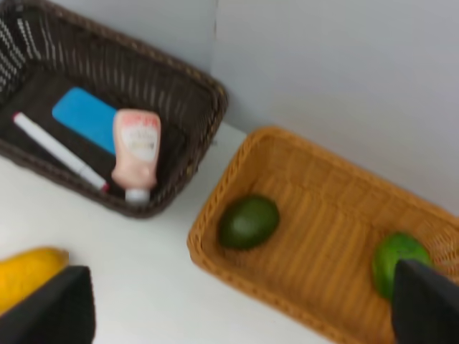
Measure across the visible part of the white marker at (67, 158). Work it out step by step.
Real span ≈ 14.9 cm
Edges: (14, 116), (106, 189)
Apparent span = sqrt((106 - 14)^2 + (189 - 116)^2) = 117 px
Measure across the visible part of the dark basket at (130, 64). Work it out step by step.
Real span ≈ 18.7 cm
Edges: (54, 181), (124, 35)
Apparent span = sqrt((124 - 54)^2 + (181 - 35)^2) = 162 px
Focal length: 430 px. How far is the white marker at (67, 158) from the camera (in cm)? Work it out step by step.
Depth = focal length * real span / apparent span = 430 * 14.9 / 117 = 54.8 cm
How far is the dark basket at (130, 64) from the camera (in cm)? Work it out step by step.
Depth = focal length * real span / apparent span = 430 * 18.7 / 162 = 49.6 cm
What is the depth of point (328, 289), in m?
0.519
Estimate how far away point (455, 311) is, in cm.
9.5
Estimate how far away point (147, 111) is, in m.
0.573
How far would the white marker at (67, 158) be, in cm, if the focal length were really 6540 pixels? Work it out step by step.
Depth = focal length * real span / apparent span = 6540 * 14.9 / 117 = 832.9 cm
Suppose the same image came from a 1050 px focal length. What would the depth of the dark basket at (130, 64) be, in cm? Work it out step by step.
Depth = focal length * real span / apparent span = 1050 * 18.7 / 162 = 121.2 cm
